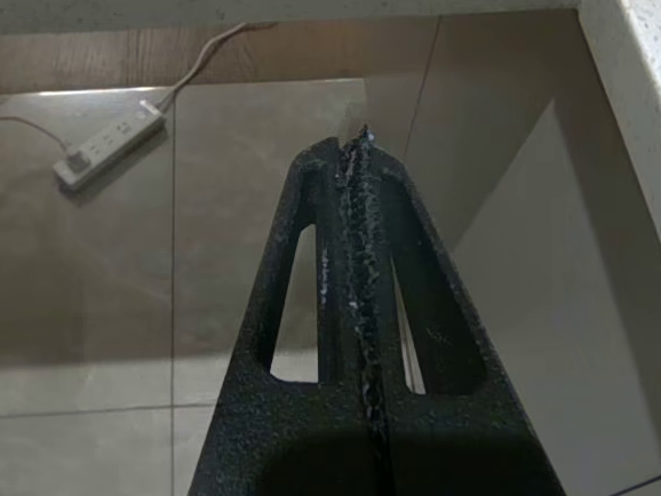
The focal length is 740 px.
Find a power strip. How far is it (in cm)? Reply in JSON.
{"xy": [105, 148], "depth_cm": 128.3}
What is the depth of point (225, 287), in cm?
118.7
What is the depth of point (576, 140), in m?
0.457
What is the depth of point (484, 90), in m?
0.627
